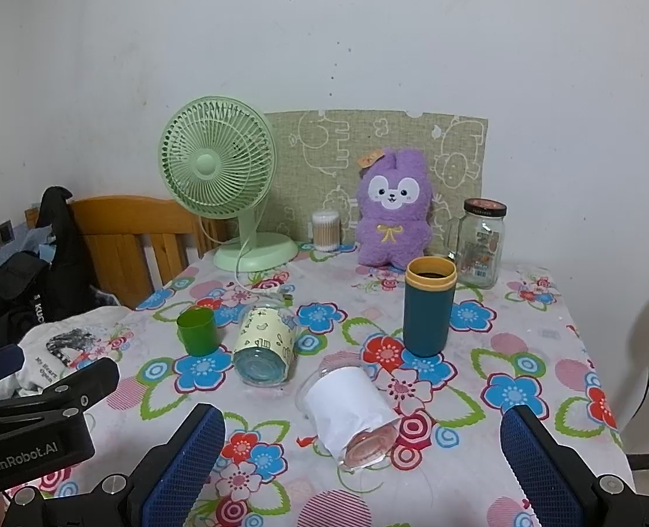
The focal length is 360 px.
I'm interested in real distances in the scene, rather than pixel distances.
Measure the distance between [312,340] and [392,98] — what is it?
18.80 inches

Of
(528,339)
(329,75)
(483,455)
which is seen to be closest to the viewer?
(483,455)

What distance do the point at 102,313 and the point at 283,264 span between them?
482 millimetres

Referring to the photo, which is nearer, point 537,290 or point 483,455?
point 483,455

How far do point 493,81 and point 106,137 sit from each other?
977mm

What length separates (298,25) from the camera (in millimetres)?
620

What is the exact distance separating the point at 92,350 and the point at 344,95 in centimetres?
63.2

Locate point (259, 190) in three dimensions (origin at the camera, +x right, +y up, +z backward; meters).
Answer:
(-0.111, 0.125, -0.597)

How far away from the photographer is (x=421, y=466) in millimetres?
272

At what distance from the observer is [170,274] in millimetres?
927

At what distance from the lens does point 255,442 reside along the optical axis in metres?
0.310

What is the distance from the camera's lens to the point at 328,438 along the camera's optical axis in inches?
10.45

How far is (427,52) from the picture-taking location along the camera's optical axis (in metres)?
0.577

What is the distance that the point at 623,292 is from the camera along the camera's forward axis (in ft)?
1.981

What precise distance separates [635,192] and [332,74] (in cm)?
66.5

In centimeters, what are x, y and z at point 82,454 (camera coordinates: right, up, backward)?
(-9.3, -6.6, -9.7)

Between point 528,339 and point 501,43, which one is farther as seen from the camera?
point 501,43

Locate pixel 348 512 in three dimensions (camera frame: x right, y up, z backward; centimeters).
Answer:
(1.5, -19.7, -23.6)

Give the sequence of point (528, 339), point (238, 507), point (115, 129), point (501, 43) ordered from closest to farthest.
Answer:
point (238, 507) < point (528, 339) < point (501, 43) < point (115, 129)

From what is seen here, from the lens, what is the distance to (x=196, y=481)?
0.284 feet

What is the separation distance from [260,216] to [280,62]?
331 mm

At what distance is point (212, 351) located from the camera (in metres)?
0.447

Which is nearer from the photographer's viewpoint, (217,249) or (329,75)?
(329,75)
